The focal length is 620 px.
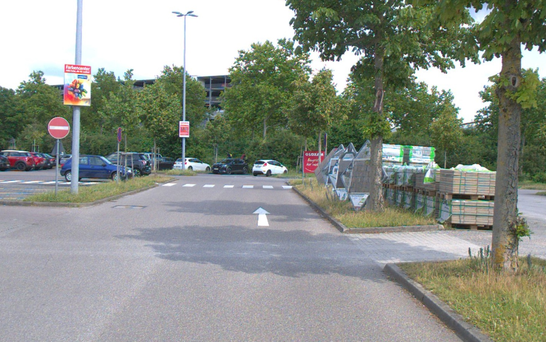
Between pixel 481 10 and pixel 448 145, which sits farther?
pixel 448 145

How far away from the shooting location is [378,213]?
14034 millimetres

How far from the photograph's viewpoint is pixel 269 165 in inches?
2186

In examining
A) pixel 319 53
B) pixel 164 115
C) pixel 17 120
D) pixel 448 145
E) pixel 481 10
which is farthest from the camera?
pixel 17 120

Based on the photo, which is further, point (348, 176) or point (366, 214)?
point (348, 176)

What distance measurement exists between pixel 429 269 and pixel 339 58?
27.9 feet

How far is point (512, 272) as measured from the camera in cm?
678

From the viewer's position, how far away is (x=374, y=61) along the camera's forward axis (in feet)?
52.0

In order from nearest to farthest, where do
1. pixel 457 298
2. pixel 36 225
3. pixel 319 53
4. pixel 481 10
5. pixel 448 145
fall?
1. pixel 457 298
2. pixel 481 10
3. pixel 36 225
4. pixel 319 53
5. pixel 448 145

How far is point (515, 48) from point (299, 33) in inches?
289

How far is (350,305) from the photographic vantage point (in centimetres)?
645

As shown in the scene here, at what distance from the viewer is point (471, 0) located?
7391 millimetres

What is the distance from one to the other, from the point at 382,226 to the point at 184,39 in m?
39.4

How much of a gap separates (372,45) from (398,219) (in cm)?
420

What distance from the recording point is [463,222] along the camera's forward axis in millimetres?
12790

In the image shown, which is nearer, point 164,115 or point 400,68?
point 400,68

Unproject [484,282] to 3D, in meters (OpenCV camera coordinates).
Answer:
(2.18, 1.10, 6.41)

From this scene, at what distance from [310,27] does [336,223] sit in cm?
437

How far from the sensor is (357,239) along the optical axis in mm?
11692

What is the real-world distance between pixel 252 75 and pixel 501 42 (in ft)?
233

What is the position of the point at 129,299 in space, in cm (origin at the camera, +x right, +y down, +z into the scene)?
(-155, 132, 668)

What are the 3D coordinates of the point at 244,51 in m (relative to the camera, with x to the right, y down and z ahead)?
(-3.47, -14.07, 75.65)

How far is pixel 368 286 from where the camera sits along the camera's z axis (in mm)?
7433
